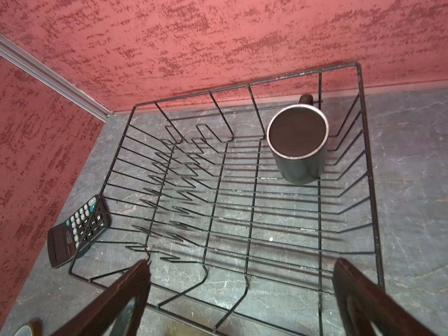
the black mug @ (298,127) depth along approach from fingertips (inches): 7.4
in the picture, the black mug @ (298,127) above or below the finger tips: above
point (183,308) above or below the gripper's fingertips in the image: below
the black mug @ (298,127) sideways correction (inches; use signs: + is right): 3.3
